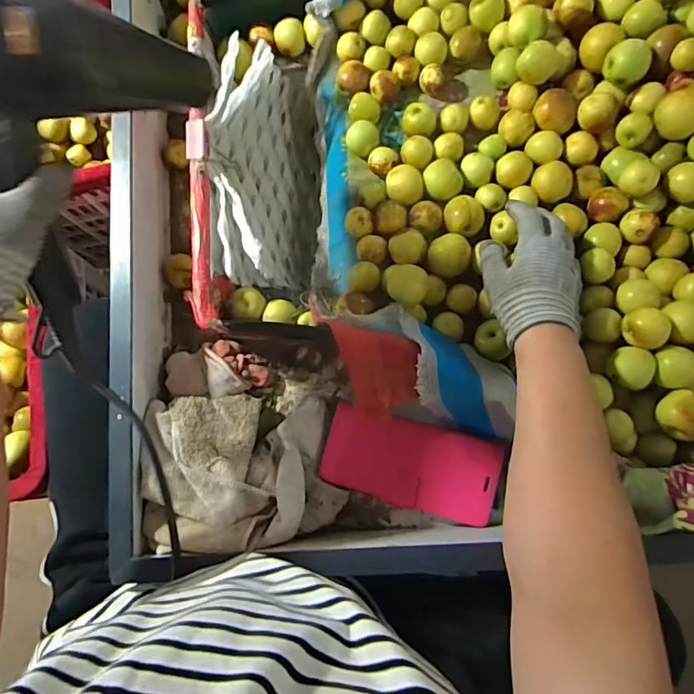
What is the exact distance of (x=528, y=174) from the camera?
50.1 centimetres

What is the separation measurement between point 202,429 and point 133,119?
0.328 m

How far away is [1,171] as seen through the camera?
1.039 feet

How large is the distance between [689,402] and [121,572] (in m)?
0.506

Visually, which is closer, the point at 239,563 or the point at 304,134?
the point at 239,563

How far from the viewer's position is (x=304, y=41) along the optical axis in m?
0.562

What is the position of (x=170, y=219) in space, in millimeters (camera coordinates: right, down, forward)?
(-206, -148, 567)

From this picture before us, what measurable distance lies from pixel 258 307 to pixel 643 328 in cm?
35.7

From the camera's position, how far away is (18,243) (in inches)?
12.11

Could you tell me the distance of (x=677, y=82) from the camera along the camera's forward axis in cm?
46.0

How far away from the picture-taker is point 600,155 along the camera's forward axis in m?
0.501

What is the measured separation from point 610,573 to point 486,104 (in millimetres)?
445

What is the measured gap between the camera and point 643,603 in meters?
0.307

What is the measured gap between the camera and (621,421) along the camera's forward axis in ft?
1.372

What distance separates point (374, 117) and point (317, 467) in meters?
0.378

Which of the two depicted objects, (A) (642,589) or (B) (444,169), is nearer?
(A) (642,589)

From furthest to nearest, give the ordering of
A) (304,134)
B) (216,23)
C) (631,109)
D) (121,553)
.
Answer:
(304,134)
(216,23)
(631,109)
(121,553)

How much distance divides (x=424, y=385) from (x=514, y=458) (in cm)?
9.4

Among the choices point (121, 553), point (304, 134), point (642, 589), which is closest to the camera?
point (642, 589)

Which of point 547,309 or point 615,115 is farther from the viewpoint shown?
point 615,115

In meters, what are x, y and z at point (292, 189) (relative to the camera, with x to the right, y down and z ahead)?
(-0.068, -0.196, 0.606)

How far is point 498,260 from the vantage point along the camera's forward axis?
442mm

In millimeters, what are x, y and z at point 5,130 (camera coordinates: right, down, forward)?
(-222, -141, 316)
